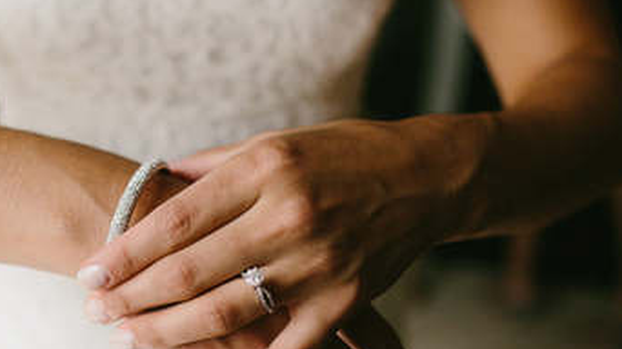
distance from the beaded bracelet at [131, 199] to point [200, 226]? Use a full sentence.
The actual distance between the beaded bracelet at [131, 199] and point [200, 226] is close to 0.037m.
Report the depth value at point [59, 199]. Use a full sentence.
The camera is separated from point [59, 199] by 0.397m.
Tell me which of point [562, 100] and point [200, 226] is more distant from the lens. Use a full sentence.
Between point [562, 100] and point [200, 226], the more distant from the lens is point [562, 100].
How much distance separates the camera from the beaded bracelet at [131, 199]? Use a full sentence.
From the look of it, the beaded bracelet at [131, 199] is 0.393m from the camera.
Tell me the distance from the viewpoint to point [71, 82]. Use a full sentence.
The range from the camera to point [71, 82] is 0.528m.
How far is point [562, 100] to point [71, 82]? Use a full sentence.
Taking depth into account, point [562, 100] and point [71, 82] are 0.276m apart.
